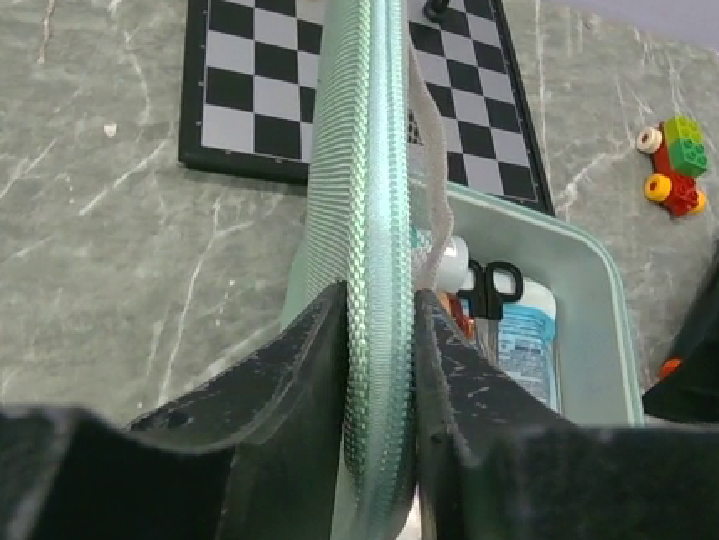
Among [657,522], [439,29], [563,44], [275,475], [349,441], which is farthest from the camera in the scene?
[563,44]

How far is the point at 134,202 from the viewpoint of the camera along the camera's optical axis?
17.23 inches

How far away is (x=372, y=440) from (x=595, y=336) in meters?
0.394

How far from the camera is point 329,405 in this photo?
0.115m

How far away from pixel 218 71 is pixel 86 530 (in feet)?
1.579

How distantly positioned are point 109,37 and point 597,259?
1.299 feet

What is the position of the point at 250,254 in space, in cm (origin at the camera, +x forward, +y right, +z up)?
(45.5, -7.4, 1.1)

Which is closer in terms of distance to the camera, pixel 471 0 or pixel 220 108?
pixel 220 108

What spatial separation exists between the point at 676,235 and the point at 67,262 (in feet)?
1.841

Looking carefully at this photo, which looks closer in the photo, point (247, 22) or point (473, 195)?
point (473, 195)

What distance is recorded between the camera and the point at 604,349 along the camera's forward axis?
462 millimetres

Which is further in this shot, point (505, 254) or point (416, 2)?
point (416, 2)

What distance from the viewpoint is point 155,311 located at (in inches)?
16.31

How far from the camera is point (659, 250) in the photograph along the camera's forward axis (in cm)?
63.4

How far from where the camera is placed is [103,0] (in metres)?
0.494

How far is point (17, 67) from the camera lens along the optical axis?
0.444 meters

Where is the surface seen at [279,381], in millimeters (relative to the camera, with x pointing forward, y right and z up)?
(93, -11, -15)

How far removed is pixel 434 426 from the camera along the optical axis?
3.08 inches

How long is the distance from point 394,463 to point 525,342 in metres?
0.383

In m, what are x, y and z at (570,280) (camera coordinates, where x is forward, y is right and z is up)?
(0.505, 0.166, -0.009)

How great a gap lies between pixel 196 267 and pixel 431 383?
0.362 meters

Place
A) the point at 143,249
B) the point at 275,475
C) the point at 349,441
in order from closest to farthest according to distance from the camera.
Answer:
the point at 275,475 → the point at 349,441 → the point at 143,249

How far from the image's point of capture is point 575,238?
47.5cm
